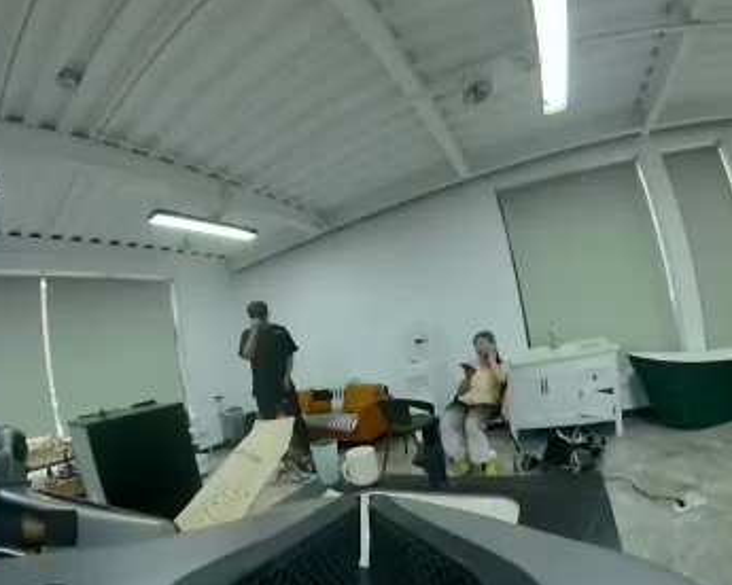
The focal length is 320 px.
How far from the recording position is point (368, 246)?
12.162 feet

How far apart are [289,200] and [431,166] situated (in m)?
1.519

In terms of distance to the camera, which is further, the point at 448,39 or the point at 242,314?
the point at 242,314

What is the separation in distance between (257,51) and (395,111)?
3.429 feet

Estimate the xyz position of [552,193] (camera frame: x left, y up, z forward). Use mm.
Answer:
(-1850, 1028, 2925)

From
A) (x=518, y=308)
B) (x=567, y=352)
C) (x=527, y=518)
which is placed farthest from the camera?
(x=518, y=308)

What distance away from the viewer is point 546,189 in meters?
2.959

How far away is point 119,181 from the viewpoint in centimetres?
223.7

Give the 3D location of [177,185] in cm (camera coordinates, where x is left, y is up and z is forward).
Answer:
(149.9, 88.5, 235.1)

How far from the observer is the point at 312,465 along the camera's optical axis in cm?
256.3

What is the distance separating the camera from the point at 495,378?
2.305 m

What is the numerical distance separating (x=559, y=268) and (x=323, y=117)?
2.472 meters

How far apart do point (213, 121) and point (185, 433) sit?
202.4cm

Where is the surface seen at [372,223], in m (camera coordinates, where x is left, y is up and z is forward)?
(-0.071, 0.800, 3.713)

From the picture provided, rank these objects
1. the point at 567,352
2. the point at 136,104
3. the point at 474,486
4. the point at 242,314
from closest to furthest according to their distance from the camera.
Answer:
the point at 474,486 → the point at 136,104 → the point at 567,352 → the point at 242,314

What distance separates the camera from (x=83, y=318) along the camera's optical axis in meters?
3.084

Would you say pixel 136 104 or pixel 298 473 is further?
pixel 298 473

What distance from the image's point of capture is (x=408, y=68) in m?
1.724

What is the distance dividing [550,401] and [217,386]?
13.432 ft

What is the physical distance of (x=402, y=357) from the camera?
3390 mm

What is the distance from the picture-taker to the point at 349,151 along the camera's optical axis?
2.726 m

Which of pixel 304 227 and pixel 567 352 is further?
pixel 304 227

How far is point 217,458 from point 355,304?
253.1cm
